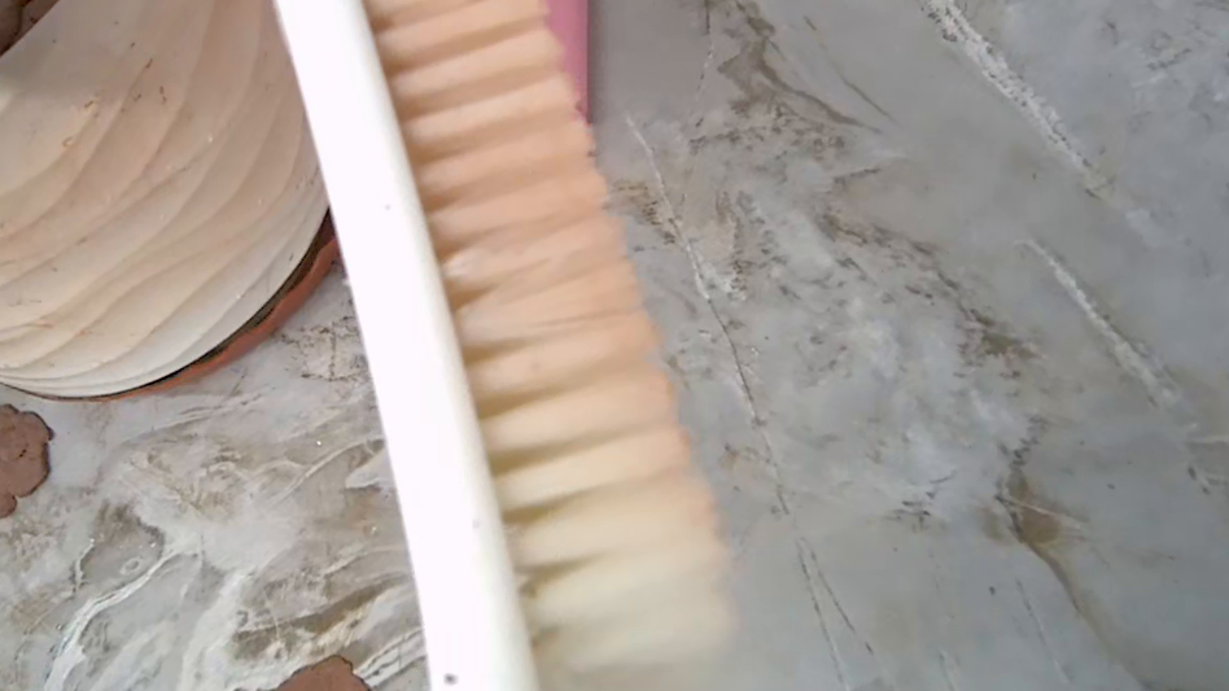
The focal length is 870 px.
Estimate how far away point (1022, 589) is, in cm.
28.2
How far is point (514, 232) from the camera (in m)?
0.097
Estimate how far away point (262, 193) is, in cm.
30.0
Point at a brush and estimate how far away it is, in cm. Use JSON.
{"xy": [567, 560], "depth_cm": 8.8}
